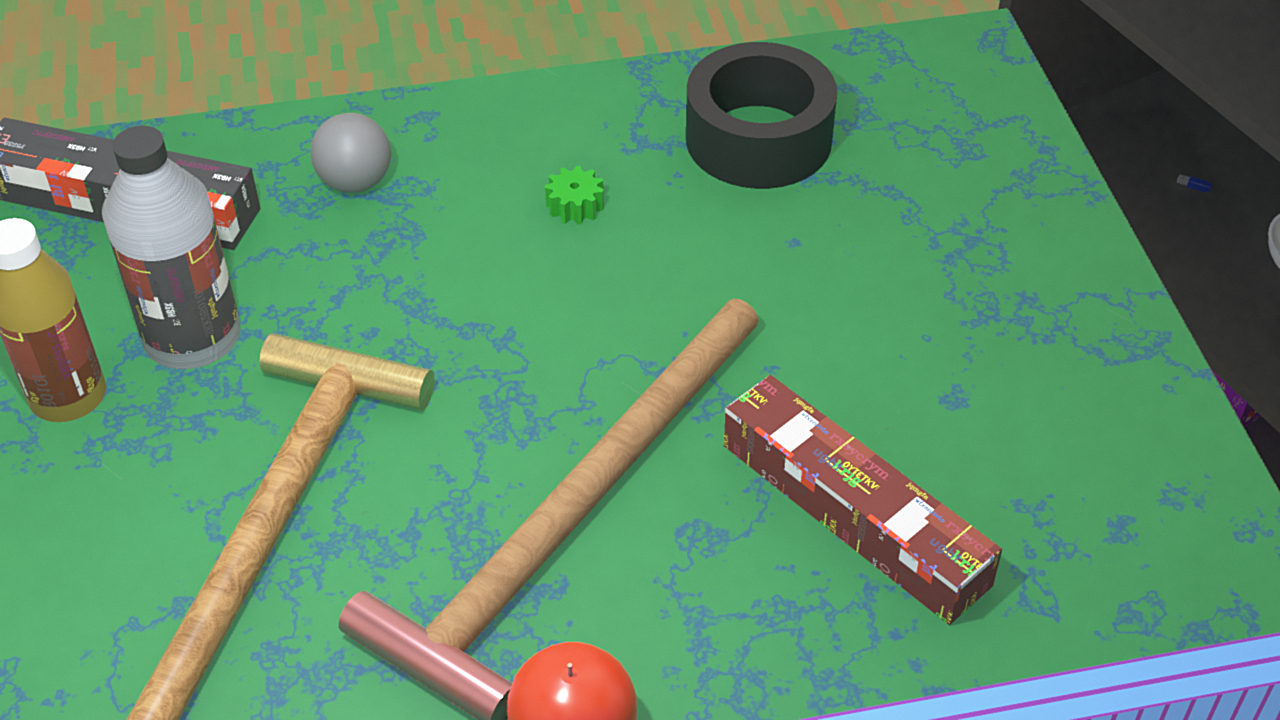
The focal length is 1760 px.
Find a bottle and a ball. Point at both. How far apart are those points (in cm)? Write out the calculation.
Bottle: at (169, 255), depth ≈ 108.0 cm
Ball: at (350, 153), depth ≈ 122.6 cm
Gap across the image ≈ 11.8 cm
Depth gap = 122.6 - 108.0 = 14.6 cm
Straight-line distance = √(gap across the image² + depth gap²) = √(11.8² + 14.6²) = 18.8 cm
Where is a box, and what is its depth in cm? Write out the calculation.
Pixel: (862, 499)
Edge pixels: (738, 398), (983, 593)
Size in pixels = √((983 - 738)² + (593 - 398)²) = 313 px
True size ≈ 18.9 cm
Distance = focal length · true size / size in pixels = 1760 · 18.9 / 313 = 106.3 cm
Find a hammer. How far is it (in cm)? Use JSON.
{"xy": [274, 501], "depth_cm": 105.1}
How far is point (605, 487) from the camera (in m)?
1.068
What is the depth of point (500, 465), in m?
1.100
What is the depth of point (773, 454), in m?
1.067
